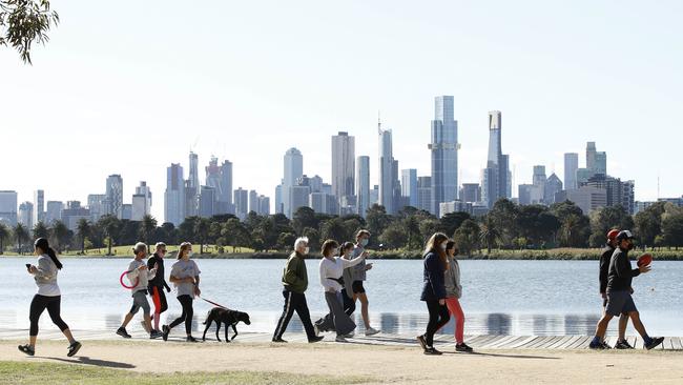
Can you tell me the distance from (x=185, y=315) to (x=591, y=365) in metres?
8.82

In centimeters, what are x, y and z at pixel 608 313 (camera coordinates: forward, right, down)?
(2141, 468, 212)

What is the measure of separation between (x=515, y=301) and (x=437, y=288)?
3184 cm

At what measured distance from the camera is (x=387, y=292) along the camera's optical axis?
61.3 meters

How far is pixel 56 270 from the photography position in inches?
816

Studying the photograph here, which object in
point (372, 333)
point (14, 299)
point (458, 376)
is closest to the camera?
point (458, 376)

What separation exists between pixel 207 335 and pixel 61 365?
7.31 metres

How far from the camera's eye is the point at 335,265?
77.9 feet

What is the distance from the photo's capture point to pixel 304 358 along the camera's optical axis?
791 inches

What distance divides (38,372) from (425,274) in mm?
6777

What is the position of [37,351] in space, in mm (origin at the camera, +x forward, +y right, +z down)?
(21516, -5351, 2800)

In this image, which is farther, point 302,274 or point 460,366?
point 302,274

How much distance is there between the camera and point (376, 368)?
18547 millimetres

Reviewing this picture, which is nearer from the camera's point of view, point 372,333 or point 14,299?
point 372,333

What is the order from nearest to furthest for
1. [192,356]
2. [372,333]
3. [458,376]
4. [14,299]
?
[458,376] < [192,356] < [372,333] < [14,299]

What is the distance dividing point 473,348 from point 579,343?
7.36 feet

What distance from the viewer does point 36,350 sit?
2170cm

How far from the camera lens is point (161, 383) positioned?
16.3 m

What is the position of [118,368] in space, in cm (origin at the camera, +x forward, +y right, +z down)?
(1855, -339, 267)

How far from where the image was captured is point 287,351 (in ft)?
69.6

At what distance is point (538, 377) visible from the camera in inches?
676

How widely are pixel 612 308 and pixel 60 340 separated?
35.1ft

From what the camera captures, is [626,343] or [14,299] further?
[14,299]
